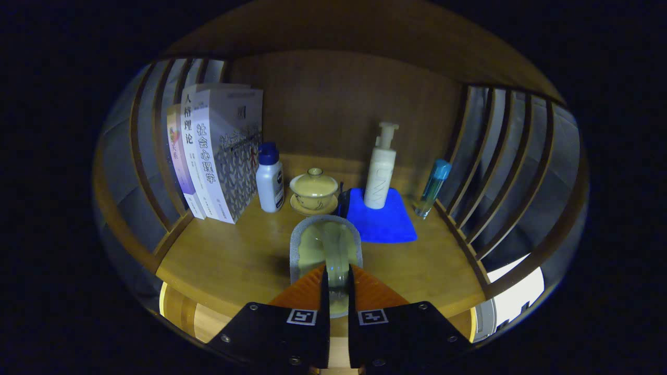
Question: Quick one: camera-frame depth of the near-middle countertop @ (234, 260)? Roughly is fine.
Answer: ~0.20m

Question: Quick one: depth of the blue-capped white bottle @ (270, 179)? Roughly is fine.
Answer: ~0.25m

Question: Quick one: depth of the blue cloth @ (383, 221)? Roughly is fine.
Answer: ~0.29m

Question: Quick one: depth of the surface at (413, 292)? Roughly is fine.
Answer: ~0.18m

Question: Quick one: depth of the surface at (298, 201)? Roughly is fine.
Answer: ~0.29m

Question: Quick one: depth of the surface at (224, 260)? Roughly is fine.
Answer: ~0.19m

